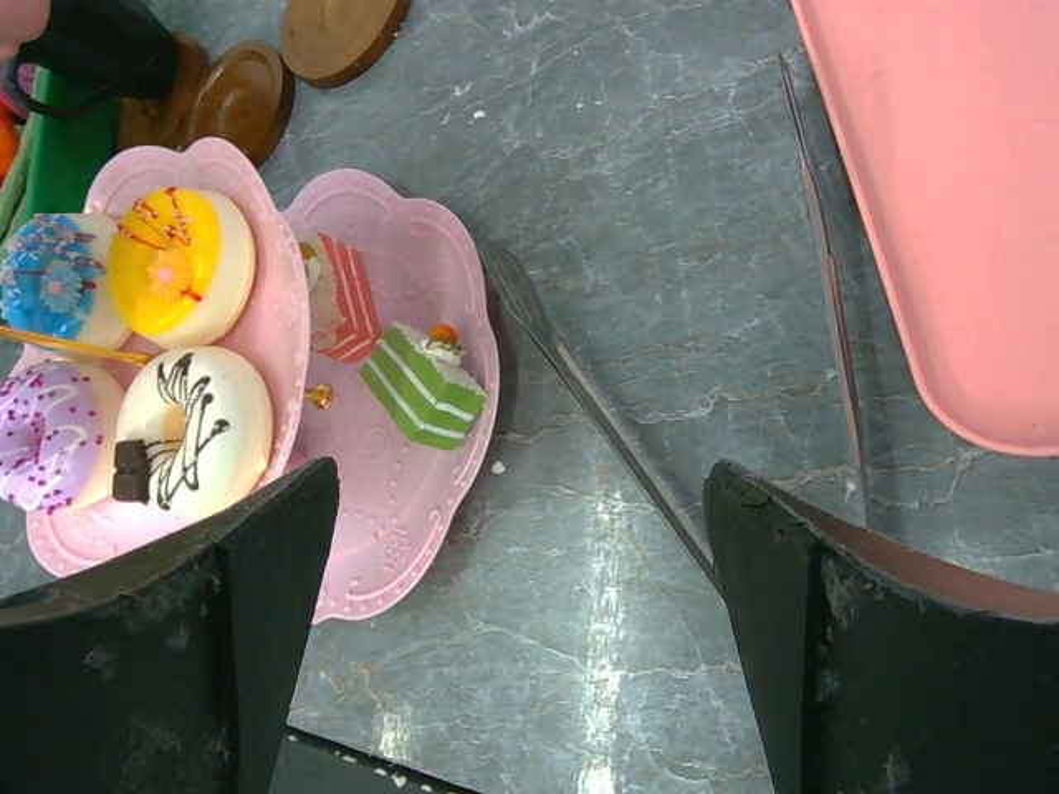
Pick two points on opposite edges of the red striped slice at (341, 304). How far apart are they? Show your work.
Physical span ≈ 7.1 cm
Opposite edges: (333, 239), (349, 361)
Apparent span = √((349 - 333)² + (361 - 239)²) = 123 px
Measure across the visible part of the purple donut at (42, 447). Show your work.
Physical span ≈ 6.8 cm
Opposite edges: (41, 514), (67, 359)
Apparent span = √((67 - 41)² + (514 - 359)²) = 157 px
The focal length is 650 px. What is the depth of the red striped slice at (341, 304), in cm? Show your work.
Distance = focal length × physical span / apparent span = 650 × 7.1 / 123 = 37.5 cm
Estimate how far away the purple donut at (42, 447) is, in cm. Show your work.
Distance = focal length × physical span / apparent span = 650 × 6.8 / 157 = 28.2 cm
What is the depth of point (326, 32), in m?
0.44
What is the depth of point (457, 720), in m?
0.31
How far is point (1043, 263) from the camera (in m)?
0.23
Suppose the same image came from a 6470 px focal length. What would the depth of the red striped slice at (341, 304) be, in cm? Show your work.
Distance = focal length × physical span / apparent span = 6470 × 7.1 / 123 = 373.5 cm
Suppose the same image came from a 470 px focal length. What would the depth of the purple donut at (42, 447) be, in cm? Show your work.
Distance = focal length × physical span / apparent span = 470 × 6.8 / 157 = 20.4 cm
